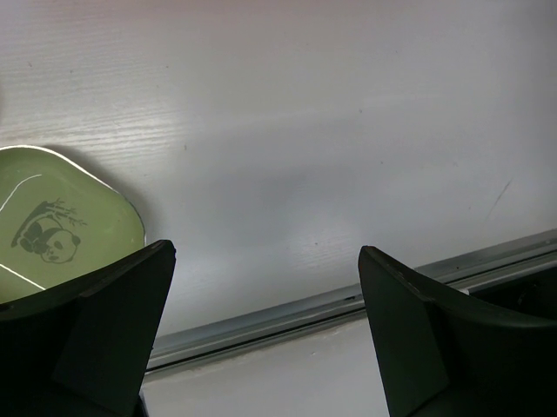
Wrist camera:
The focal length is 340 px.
(1) Determine how far the end effector tips are from the green panda plate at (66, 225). Tell me briefly.
Solution: My estimate: 0.240 m.
